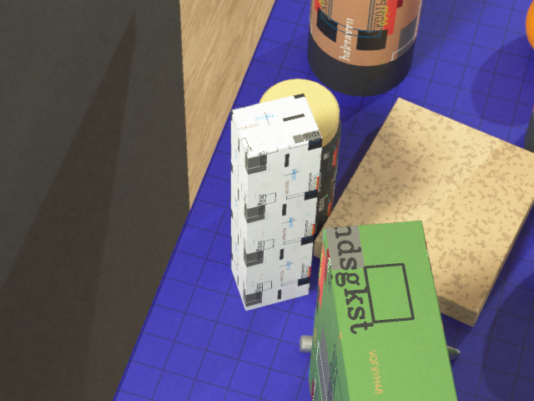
Q: nearer the camera? point [137, 109] or the box at [274, 199]
a: the box at [274, 199] b: point [137, 109]
A: a
Q: How distant is the box at [274, 199] from point [137, 109]?
a: 12.8 inches b: 25.1 inches
A: b
Q: Estimate how far from the lens point [136, 274] is.
a: 40.5 inches b: 67.9 inches
A: b
Q: In three-dimensional space, how far apart are point [444, 218] and point [383, 29]?
a: 12.0 inches b: 6.0 inches
A: b
Q: How far from point [331, 199] is point [136, 274]?
a: 15.4 inches b: 28.5 inches
A: b
Q: I'd like the distance from the camera to point [331, 199].
a: 24.4 inches b: 40.8 inches
A: b
Q: At what distance from the camera does point [444, 218] appear?
a: 41.1 inches b: 65.2 inches
A: a
